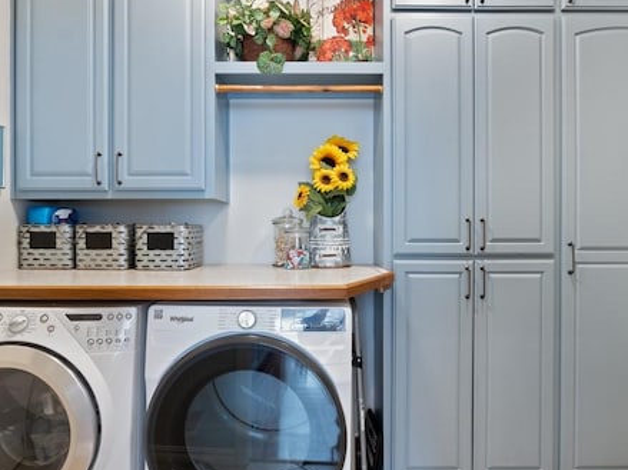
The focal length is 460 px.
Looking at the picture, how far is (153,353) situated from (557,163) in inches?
71.0

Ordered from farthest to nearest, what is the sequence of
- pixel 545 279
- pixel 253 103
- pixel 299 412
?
pixel 253 103
pixel 545 279
pixel 299 412

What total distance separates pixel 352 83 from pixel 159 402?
1614 mm

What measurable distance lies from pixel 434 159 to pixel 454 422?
1141 millimetres

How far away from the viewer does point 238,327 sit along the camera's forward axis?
1.57 m

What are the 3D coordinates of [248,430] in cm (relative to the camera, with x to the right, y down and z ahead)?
(-22, 67, 158)

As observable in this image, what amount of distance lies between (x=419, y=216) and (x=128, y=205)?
1.48m

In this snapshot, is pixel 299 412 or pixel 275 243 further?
pixel 275 243

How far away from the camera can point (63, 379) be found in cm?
150

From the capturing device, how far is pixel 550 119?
6.50ft

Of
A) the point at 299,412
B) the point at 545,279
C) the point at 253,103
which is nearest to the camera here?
the point at 299,412

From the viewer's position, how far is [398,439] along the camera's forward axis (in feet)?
6.52

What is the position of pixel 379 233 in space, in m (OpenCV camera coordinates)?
(0.30, -0.01, 2.12)

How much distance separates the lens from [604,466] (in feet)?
6.54

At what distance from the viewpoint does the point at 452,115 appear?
1.99m

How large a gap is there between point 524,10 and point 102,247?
7.08ft

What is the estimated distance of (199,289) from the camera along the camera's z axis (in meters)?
1.58

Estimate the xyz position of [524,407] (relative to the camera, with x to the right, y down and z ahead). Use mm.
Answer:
(910, 748, 1981)

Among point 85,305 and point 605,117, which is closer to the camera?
point 85,305

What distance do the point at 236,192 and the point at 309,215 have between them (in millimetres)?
480

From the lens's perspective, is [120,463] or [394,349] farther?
[394,349]

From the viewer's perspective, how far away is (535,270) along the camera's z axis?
1979 mm

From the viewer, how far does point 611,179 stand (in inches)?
78.0
